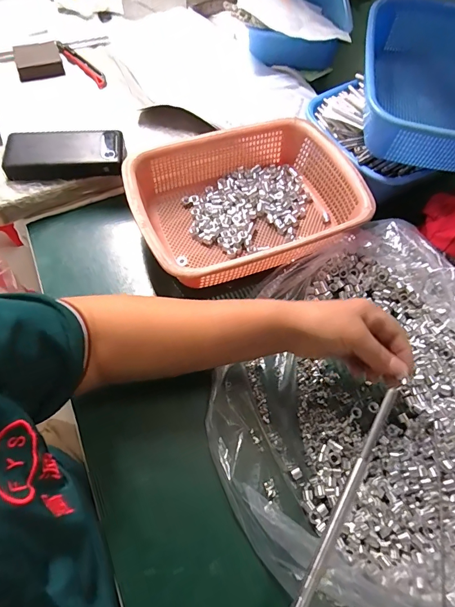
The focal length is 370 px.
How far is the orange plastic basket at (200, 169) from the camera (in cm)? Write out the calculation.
Edge pixels: (139, 230), (356, 168)
Physical span ≈ 30.3 cm
Apparent span = √((356 − 139)² + (230 − 168)²) = 226 px
Distance = focal length × physical span ÷ apparent span = 370 × 30.3 ÷ 226 = 49.6 cm
